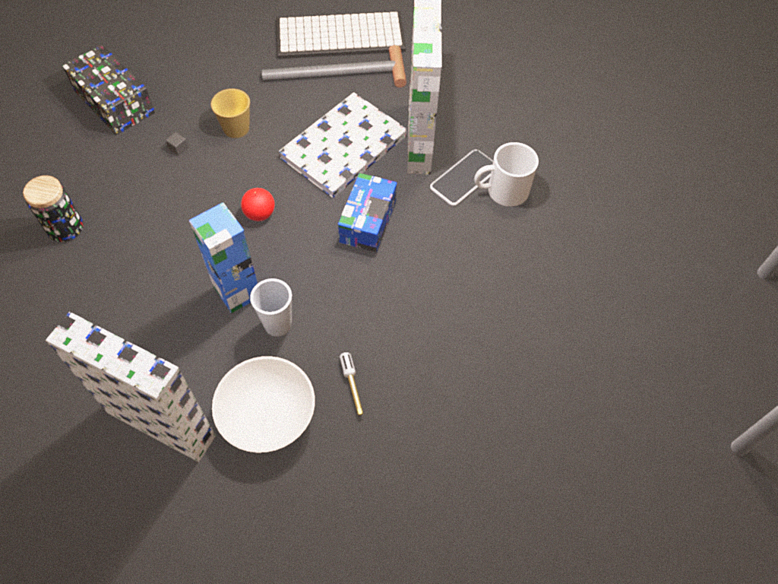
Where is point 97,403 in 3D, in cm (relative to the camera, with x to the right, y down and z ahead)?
(-51.3, 19.6, 131.5)

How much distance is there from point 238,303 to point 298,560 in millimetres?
477

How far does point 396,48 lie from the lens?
5.702 feet

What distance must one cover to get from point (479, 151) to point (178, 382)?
85.2cm

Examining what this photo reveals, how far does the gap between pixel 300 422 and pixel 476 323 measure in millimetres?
378

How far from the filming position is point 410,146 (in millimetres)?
1509

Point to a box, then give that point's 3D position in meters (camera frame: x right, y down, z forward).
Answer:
(134, 385), at (-0.351, 0.129, 1.027)

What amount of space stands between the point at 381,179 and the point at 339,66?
1.222ft

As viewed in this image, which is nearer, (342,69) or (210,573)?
(210,573)

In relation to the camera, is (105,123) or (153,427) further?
(105,123)

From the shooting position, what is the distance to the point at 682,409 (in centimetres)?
132.6

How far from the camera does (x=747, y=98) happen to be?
1.711 metres

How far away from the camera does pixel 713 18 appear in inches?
72.67

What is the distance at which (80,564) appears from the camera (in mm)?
1179

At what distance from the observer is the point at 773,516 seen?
4.047 ft

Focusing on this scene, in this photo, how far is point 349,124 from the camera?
162.3 centimetres

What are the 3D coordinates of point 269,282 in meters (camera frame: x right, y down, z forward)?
(-0.212, -0.017, 1.326)

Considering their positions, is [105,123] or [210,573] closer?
[210,573]
